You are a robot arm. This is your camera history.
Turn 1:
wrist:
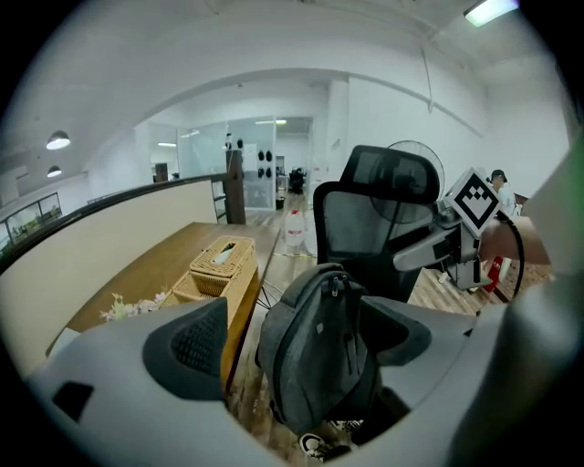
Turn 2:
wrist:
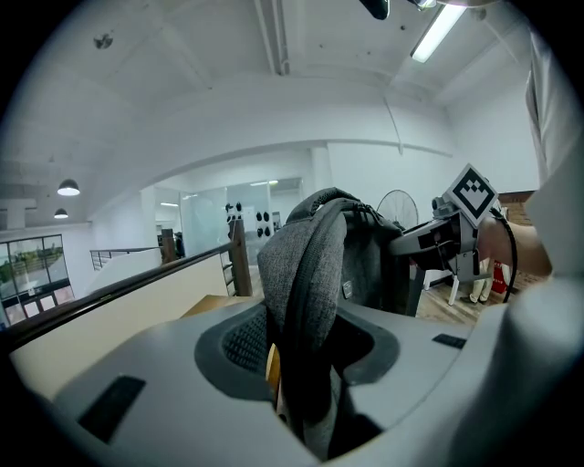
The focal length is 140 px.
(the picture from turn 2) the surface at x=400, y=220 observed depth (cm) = 118
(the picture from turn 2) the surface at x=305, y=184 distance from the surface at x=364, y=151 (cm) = 204
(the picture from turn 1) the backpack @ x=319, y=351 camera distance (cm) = 24
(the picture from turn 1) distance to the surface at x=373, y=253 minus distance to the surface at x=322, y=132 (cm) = -223
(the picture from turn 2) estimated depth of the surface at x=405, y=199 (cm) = 109
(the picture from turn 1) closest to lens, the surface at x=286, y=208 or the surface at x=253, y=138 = surface at x=253, y=138
